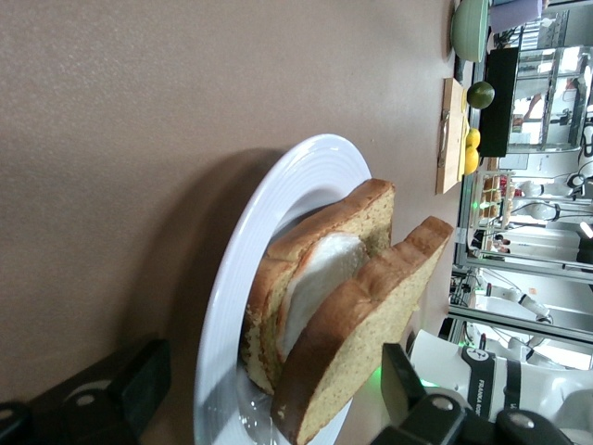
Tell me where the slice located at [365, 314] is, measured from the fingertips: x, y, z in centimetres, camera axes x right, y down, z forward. (4.0, -2.3, -0.5)
